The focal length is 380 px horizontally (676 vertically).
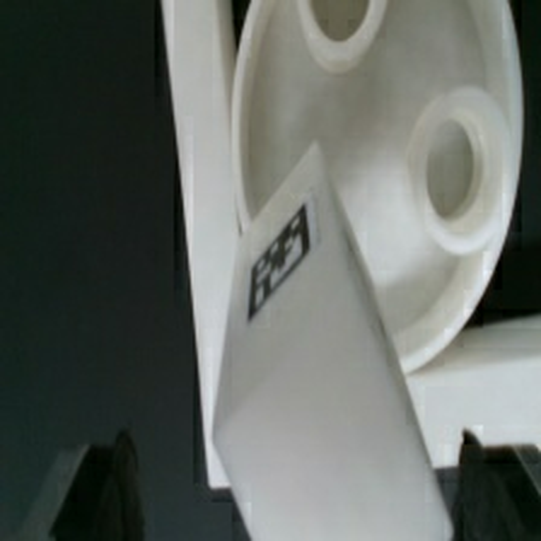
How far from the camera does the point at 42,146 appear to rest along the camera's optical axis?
0.182m

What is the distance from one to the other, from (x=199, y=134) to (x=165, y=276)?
53 mm

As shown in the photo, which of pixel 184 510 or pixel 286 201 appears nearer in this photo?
pixel 286 201

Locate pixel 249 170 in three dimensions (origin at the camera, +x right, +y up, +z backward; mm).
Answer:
(-10, 23, -159)

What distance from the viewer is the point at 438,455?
0.142 meters

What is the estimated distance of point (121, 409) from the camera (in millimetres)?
189

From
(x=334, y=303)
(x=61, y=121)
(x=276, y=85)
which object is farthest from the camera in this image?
(x=61, y=121)

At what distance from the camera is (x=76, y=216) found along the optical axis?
0.601ft

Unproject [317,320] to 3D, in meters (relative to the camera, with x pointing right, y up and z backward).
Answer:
(0.009, -0.006, -0.077)

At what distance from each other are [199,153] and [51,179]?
87 millimetres

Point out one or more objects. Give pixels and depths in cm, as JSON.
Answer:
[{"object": "seat", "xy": [399, 242], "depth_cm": 15.8}]

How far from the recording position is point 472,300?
0.136 m

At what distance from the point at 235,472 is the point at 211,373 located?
72 mm

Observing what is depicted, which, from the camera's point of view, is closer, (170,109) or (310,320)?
(310,320)

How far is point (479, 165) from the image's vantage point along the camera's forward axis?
14.8 cm

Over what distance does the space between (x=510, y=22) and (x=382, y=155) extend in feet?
0.163

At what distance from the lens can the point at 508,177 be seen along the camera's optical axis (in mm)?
132

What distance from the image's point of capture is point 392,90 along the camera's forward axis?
0.508ft
